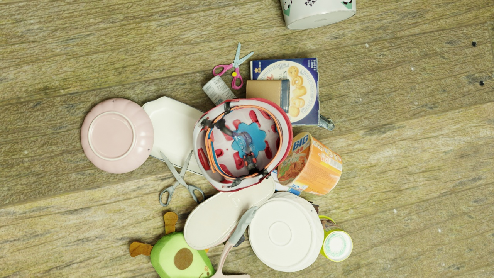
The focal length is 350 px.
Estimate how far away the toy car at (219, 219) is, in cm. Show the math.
Edge pixels: (193, 242), (252, 200)
True size across the line of sight ≈ 19.3 cm
Size in pixels = √((252 - 193)² + (242 - 200)²) = 72 px
Depth = focal length × true size / size in pixels = 350 × 19.3 / 72 = 93.8 cm
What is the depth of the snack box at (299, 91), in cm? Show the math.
Edge pixels: (250, 78), (318, 78)
True size across the line of sight ≈ 18.5 cm
Size in pixels = 318 - 250 = 68 px
Depth = focal length × true size / size in pixels = 350 × 18.5 / 68 = 95.2 cm
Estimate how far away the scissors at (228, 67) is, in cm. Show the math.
Edge pixels: (240, 42), (217, 76)
True size across the line of sight ≈ 11.2 cm
Size in pixels = √((240 - 217)² + (76 - 42)²) = 41 px
Depth = focal length × true size / size in pixels = 350 × 11.2 / 41 = 95.6 cm
